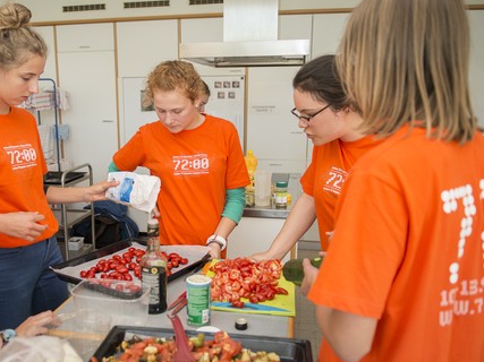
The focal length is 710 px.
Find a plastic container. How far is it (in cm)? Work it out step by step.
Location: (111, 302)
Endpoints: (71, 293), (146, 311)
Apparent size = √((146 − 71)² + (311 − 293)²) = 77 px
Real size ≈ 21.0 cm
Distance = focal length × real size / apparent size = 710 × 21.0 / 77 = 193.6 cm
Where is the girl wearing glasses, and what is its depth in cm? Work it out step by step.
Location: (327, 152)
Endpoints: (281, 258), (333, 57)
Apparent size = √((333 − 281)² + (258 − 57)²) = 208 px
Real size ≈ 61.2 cm
Distance = focal length × real size / apparent size = 710 × 61.2 / 208 = 208.9 cm
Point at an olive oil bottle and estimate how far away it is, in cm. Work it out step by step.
Location: (155, 270)
Endpoints: (151, 220), (158, 312)
Apparent size = √((158 − 151)² + (312 − 220)²) = 92 px
Real size ≈ 25.6 cm
Distance = focal length × real size / apparent size = 710 × 25.6 / 92 = 197.6 cm
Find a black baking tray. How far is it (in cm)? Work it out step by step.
Location: (116, 249)
Endpoints: (51, 267), (209, 259)
Apparent size = √((209 − 51)² + (267 − 259)²) = 158 px
Real size ≈ 54.6 cm
Distance = focal length × real size / apparent size = 710 × 54.6 / 158 = 245.4 cm
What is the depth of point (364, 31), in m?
1.372
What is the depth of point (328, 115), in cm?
204.2
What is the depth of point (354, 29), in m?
1.391
